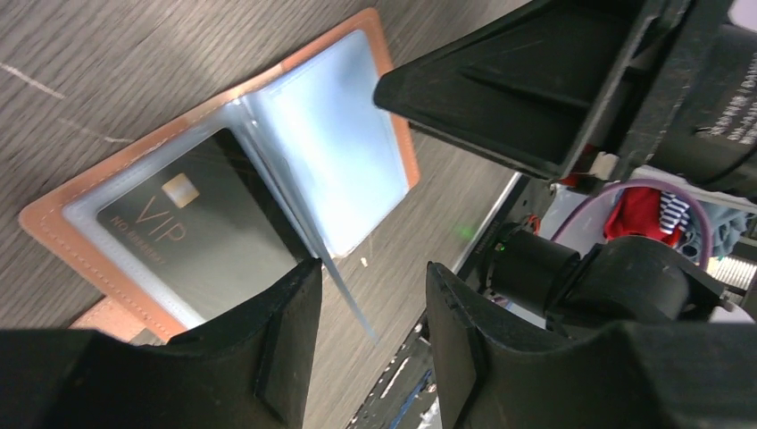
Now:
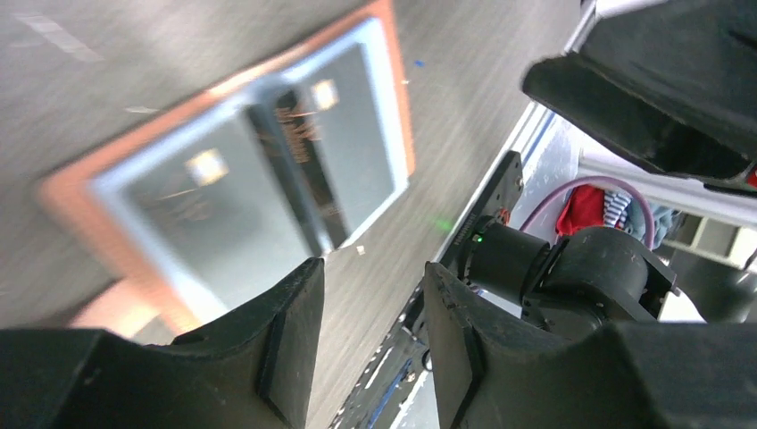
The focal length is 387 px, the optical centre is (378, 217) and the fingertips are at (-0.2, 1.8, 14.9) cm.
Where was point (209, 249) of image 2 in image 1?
[188, 267]
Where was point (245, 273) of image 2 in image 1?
[229, 288]
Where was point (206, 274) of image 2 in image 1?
[188, 290]
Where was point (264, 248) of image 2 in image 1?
[247, 263]
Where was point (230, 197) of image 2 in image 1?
[206, 217]
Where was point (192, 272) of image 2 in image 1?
[173, 288]
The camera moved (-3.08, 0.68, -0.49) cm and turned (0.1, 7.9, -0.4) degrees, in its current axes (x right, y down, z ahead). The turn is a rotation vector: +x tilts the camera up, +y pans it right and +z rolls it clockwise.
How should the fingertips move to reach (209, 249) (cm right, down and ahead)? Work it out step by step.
In image 1: (188, 267)
Lens distortion: small
With the camera's turn undone = (188, 267) rotated by (-0.1, -7.9, 0.4) degrees = (116, 270)
Parallax in x = 116 - 209 = -93 px
Pixels from centre = 116 - 378 = -262 px
Depth = (focal length * move right - pixels from centre * move ahead) / parallax = (387 * (-3.08) - (-262) * (-0.49)) / (-93) = (-1191.96 - 128.38) / (-93) = -1320.34 / (-93) = 14.2 cm
Right of the camera = (x - centre x) * depth / focal length = (209 - 378) * 14.2 / 387 = -6.2 cm
Down from the camera = (y - centre y) * depth / focal length = (249 - 217) * 14.2 / 387 = 1.2 cm
Offset = (right, down, depth) - fingertips = (-6.2, 1.2, 14.2) - (-0.2, 1.8, 14.9) = (-6.0, -0.6, -0.7) cm
Would closing now pinch that exact spot? no
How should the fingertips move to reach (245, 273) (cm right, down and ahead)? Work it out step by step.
In image 1: (229, 288)
Lens distortion: small
With the camera's turn undone = (229, 288) rotated by (-0.1, -7.9, 0.4) degrees = (163, 292)
Parallax in x = 163 - 245 = -82 px
Pixels from centre = 163 - 378 = -215 px
Depth = (focal length * move right - pixels from centre * move ahead) / parallax = (387 * (-3.08) - (-215) * (-0.49)) / (-82) = (-1191.96 - 105.35) / (-82) = -1297.31 / (-82) = 15.8 cm
Right of the camera = (x - centre x) * depth / focal length = (245 - 378) * 15.8 / 387 = -5.4 cm
Down from the camera = (y - centre y) * depth / focal length = (273 - 217) * 15.8 / 387 = 2.3 cm
Offset = (right, down, depth) - fingertips = (-5.4, 2.3, 15.8) - (-0.2, 1.8, 14.9) = (-5.2, 0.5, 0.9) cm
Would closing now pinch that exact spot? no
